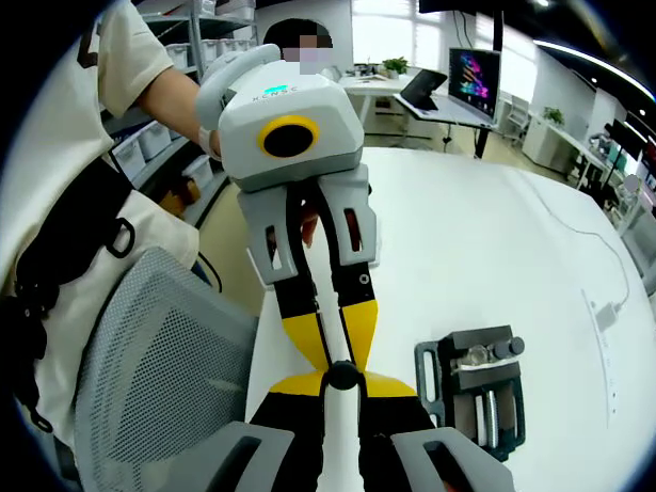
Query: Can you tell how far the spot at pixel (460, 123) is from the camera?
(1) 489 mm
(2) 262 mm
Result: 1
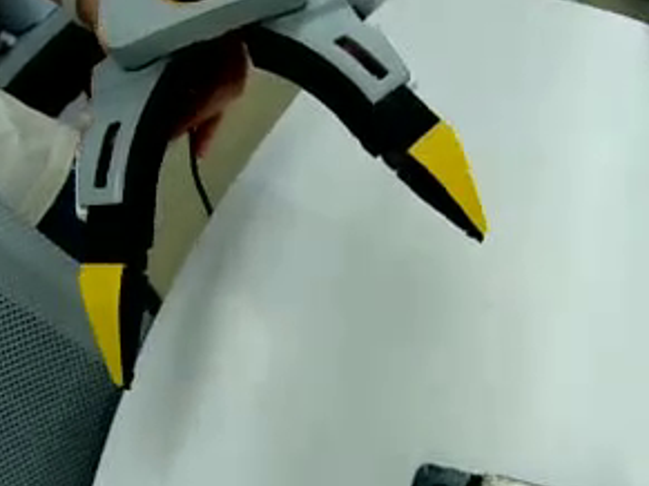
Query: Can you tell how far the spot at pixel (623, 406) is from the camera?
(1) 92 mm
(2) 44 mm
(3) 21 mm
(4) 195 mm
Result: 4
